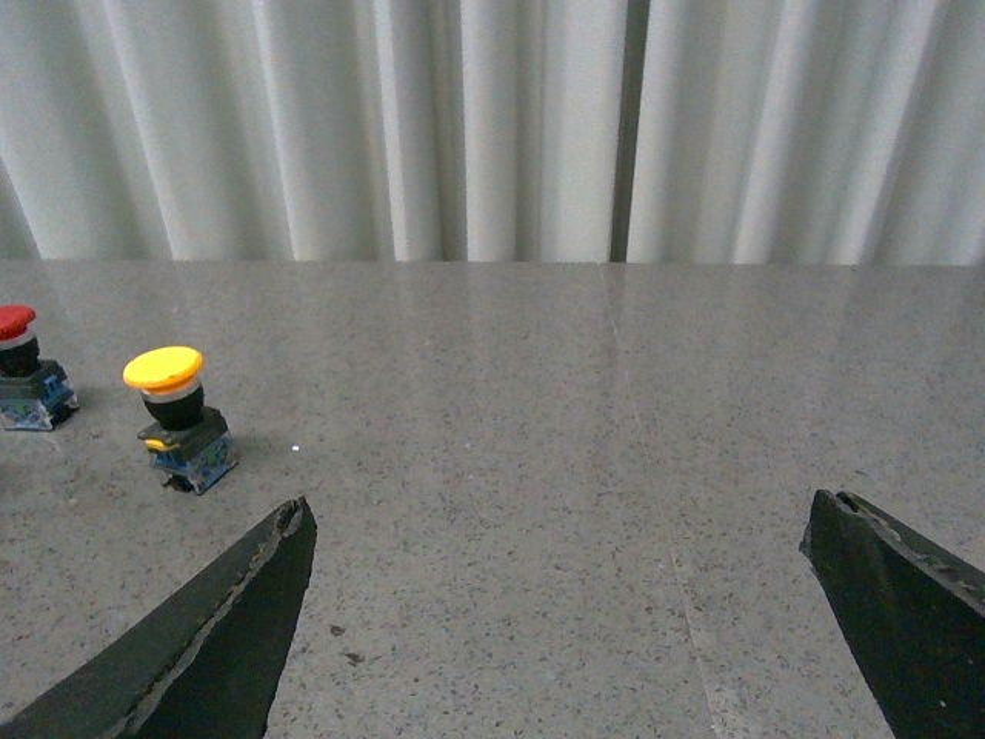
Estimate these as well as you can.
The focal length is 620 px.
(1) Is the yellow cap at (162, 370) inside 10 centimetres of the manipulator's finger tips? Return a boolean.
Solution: false
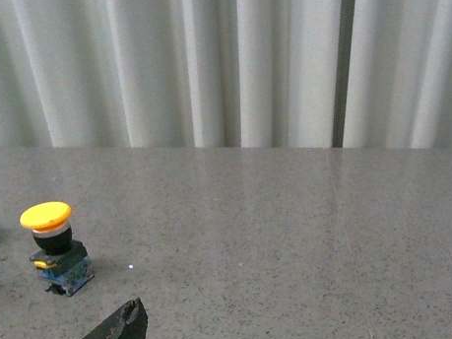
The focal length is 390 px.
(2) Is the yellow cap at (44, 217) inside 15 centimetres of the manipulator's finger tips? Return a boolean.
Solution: false
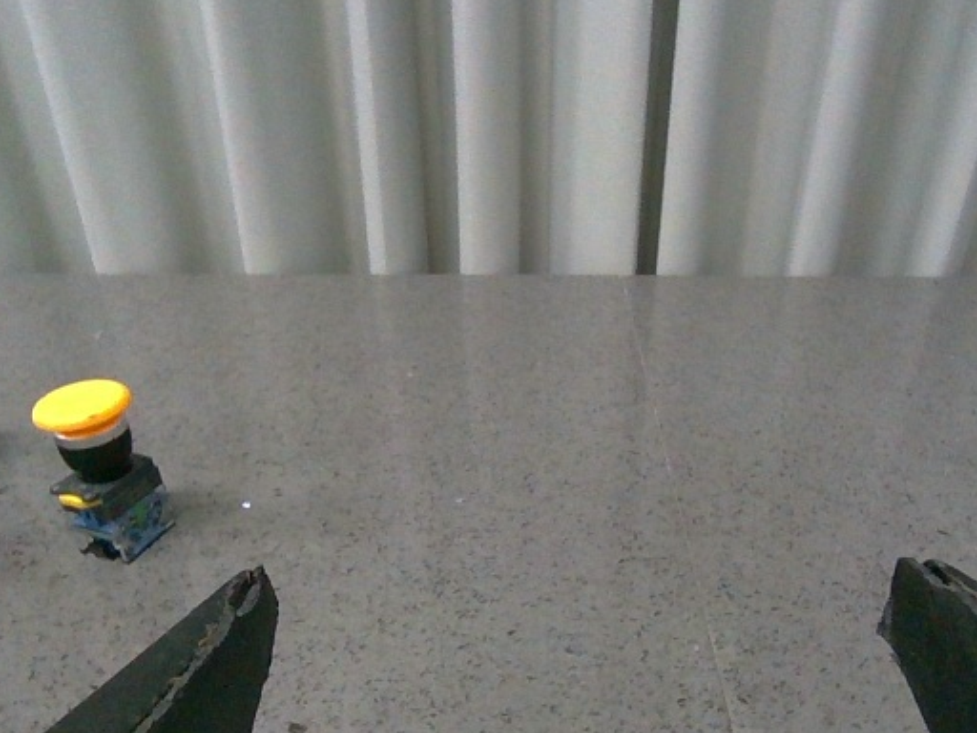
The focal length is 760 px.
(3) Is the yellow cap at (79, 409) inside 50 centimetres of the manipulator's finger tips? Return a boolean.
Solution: true
